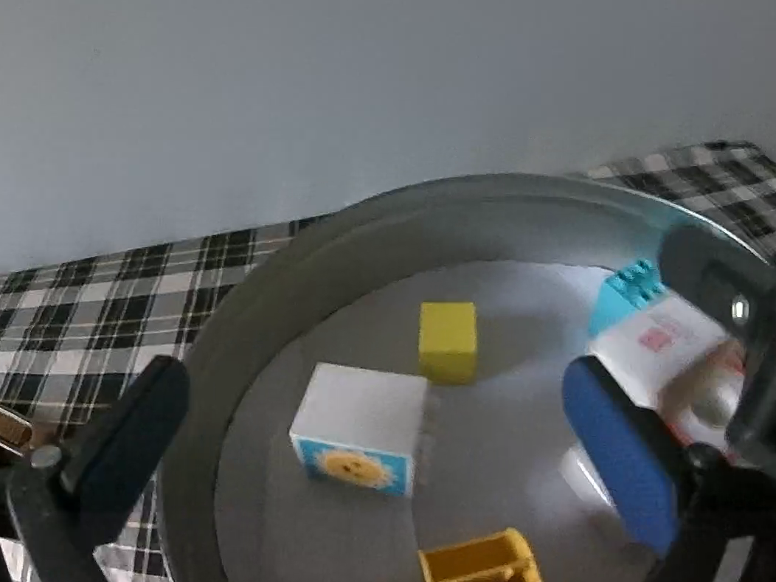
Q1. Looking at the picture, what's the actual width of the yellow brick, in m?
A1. 0.025 meters.

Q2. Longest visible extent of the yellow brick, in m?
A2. 0.037 meters.

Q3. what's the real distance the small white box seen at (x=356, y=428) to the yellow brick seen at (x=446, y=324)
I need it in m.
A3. 0.081 meters.

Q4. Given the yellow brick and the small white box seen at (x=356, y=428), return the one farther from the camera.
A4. The yellow brick.

